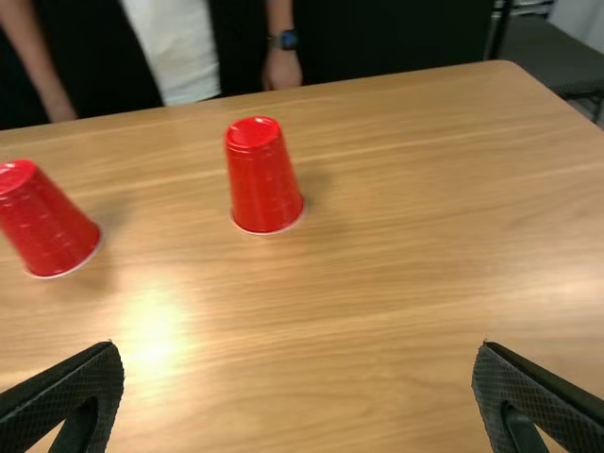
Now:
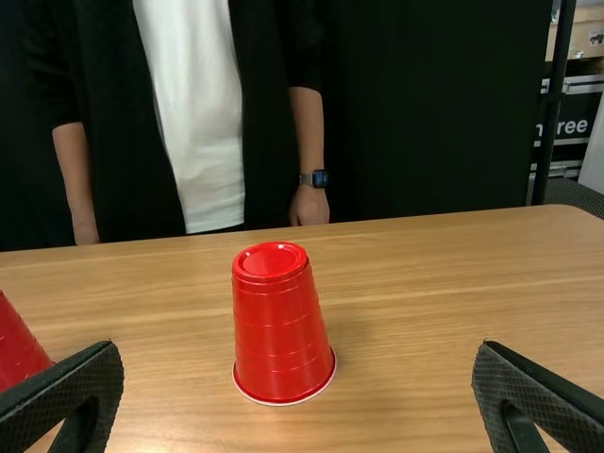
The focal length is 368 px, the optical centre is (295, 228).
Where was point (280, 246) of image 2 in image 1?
[259, 120]
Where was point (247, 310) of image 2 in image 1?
[238, 171]
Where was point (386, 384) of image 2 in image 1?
[340, 216]
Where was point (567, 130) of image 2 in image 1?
out of view
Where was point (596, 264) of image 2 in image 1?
[512, 118]
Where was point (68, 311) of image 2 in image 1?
[83, 182]
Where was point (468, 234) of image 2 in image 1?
[418, 93]
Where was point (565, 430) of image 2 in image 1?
on the gripper
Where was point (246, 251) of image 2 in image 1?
[232, 125]
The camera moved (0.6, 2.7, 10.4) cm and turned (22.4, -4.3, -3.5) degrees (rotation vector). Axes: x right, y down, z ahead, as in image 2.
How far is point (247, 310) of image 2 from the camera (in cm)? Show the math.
In image 1: (238, 171)
Lens distortion: small
Corrected for the turn = (238, 171) rotated by (-22.4, 4.3, 3.5) degrees = (265, 314)
Shift in x = 265 − 247 = 18 px
Pixels from centre = 265 − 295 = -30 px
Depth = (focal length × move right − pixels from centre × move ahead) ÷ shift = (368 × 0.6 − (-30) × 10.4) ÷ 18 = (220.8 − (-312)) ÷ 18 = 532.8 ÷ 18 = 29.6 cm
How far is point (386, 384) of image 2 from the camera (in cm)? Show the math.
In image 1: (340, 216)
Lens distortion: small
Corrected for the turn = (340, 216) rotated by (-22.4, 4.3, 3.5) degrees = (369, 371)
Shift in x = 369 − 386 = -17 px
Pixels from centre = 369 − 295 = 74 px
Depth = (focal length × move right − pixels from centre × move ahead) ÷ shift = (368 × 0.6 − 74 × 10.4) ÷ (-17) = (220.8 − 769.6) ÷ (-17) = -548.8 ÷ (-17) = 32.3 cm
